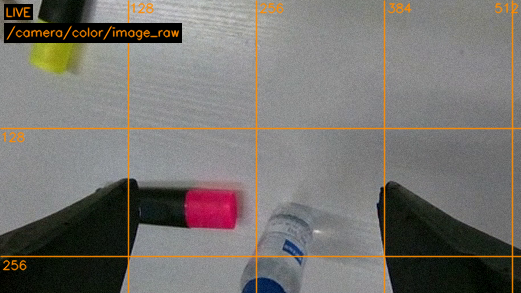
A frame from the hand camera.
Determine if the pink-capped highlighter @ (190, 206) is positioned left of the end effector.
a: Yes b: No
a: Yes
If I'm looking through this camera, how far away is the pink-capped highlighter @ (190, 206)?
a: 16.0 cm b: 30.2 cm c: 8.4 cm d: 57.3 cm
b: 30.2 cm
